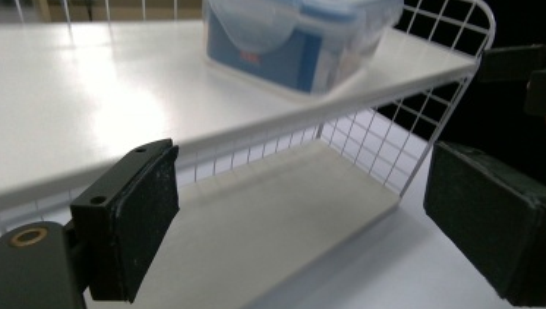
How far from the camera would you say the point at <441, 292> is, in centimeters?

It's roughly 32.8 centimeters from the lens.

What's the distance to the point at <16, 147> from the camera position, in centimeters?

12.9 centimeters, roughly.

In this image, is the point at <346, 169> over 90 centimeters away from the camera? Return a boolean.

false

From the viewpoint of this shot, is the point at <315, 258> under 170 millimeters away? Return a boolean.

false

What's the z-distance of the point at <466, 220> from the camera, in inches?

About 3.4 inches.

